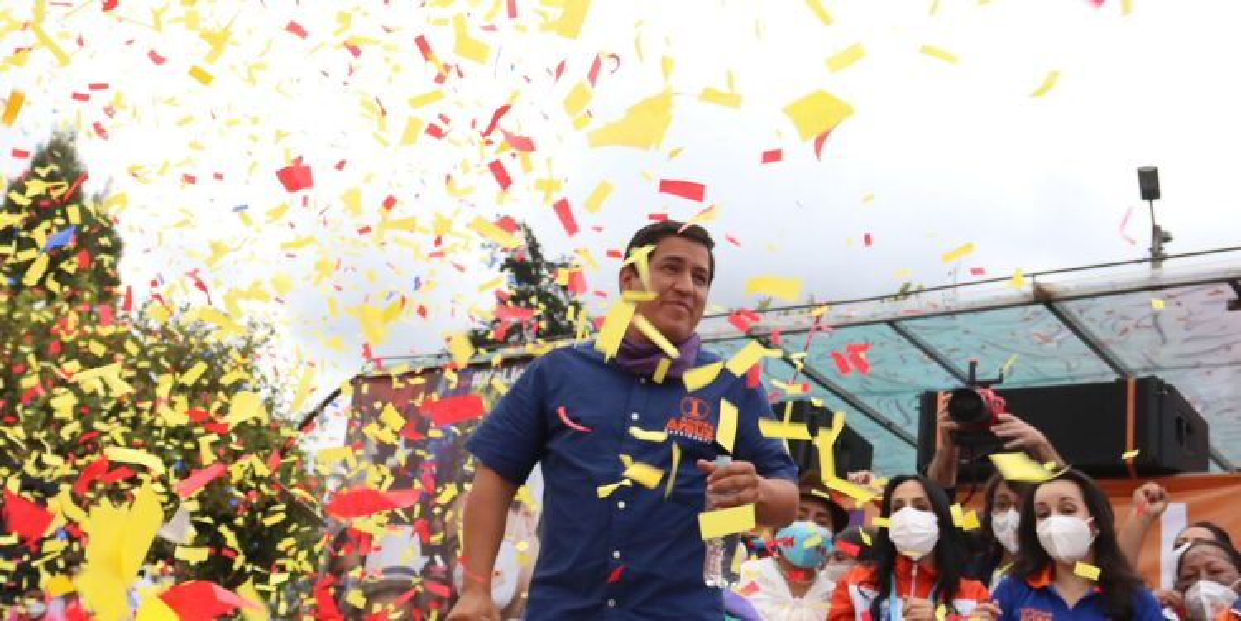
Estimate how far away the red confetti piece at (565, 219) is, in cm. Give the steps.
Edge pixels: (558, 200), (574, 235)
True span ≈ 13.6 cm
Span in pixels = sqrt((574 - 558)^2 + (235 - 200)^2) = 38 px
Focal length ≈ 1210 px
Distance = focal length * true span / span in pixels = 1210 * 13.6 / 38 = 433.1 cm
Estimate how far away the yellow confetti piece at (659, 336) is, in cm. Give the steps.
Edge pixels: (633, 316), (678, 358)
True span ≈ 14.1 cm
Span in pixels = sqrt((678 - 633)^2 + (358 - 316)^2) = 62 px
Distance = focal length * true span / span in pixels = 1210 * 14.1 / 62 = 275.2 cm
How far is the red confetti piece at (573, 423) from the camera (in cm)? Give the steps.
Edge pixels: (557, 407), (588, 433)
True span ≈ 9.3 cm
Span in pixels = sqrt((588 - 557)^2 + (433 - 407)^2) = 40 px
Distance = focal length * true span / span in pixels = 1210 * 9.3 / 40 = 281.3 cm
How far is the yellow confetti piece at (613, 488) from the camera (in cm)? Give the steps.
Edge pixels: (596, 494), (633, 483)
True span ≈ 8.3 cm
Span in pixels = sqrt((633 - 596)^2 + (494 - 483)^2) = 39 px
Distance = focal length * true span / span in pixels = 1210 * 8.3 / 39 = 257.5 cm
